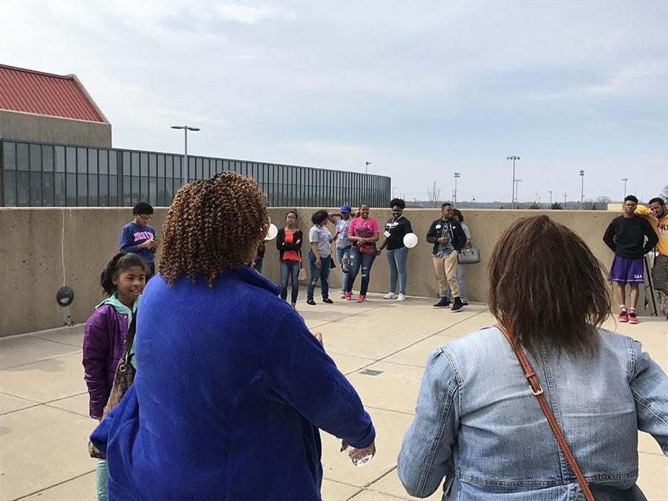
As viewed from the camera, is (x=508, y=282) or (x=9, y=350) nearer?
(x=508, y=282)

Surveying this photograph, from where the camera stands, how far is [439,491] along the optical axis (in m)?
4.31

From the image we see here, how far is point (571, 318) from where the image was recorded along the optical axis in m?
1.80

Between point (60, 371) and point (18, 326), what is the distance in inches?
82.6

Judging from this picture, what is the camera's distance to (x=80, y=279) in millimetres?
9508

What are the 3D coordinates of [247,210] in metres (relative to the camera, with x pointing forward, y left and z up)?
(2.08, 0.28, 0.13)

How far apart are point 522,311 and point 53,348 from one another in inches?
297

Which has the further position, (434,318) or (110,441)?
(434,318)

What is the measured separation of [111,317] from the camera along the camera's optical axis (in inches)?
137

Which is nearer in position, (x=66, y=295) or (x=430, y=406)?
(x=430, y=406)

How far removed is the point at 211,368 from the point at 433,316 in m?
9.13

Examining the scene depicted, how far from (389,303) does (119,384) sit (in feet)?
30.3

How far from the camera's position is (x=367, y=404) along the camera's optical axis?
605 centimetres

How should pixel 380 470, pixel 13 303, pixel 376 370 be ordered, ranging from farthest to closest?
pixel 13 303
pixel 376 370
pixel 380 470

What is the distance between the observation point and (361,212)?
12.4 metres

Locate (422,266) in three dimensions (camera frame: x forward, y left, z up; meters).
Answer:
(12.73, -1.75, -0.32)

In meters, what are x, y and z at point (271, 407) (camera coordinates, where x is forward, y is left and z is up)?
(1.97, 0.19, -0.48)

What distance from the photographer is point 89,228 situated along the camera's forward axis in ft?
31.6

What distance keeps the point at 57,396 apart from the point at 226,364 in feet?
16.5

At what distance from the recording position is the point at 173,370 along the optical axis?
192 centimetres

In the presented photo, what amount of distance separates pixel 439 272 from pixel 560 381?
9.96 metres

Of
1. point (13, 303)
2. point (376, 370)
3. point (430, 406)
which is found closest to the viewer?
point (430, 406)

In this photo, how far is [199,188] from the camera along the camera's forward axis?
6.93ft
